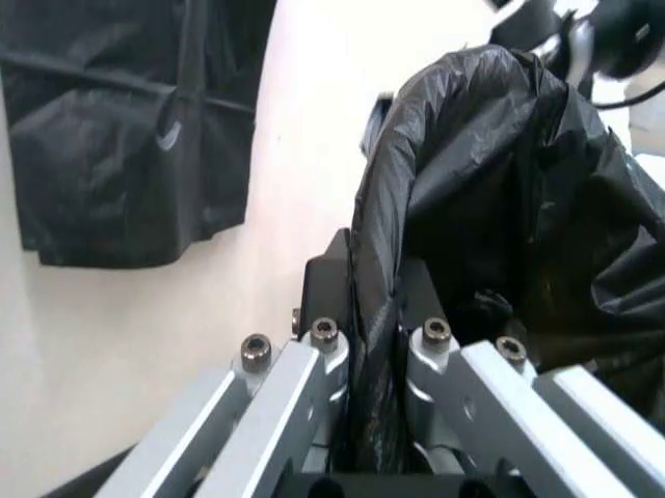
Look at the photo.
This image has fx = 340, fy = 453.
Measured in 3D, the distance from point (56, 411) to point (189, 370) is 7 in.
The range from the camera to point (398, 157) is 5 in.
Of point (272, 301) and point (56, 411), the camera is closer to point (56, 411).
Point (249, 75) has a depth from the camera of 18 in.
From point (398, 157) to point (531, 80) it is 3 in.
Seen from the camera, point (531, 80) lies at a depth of 6 in.
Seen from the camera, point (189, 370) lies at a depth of 23 in.
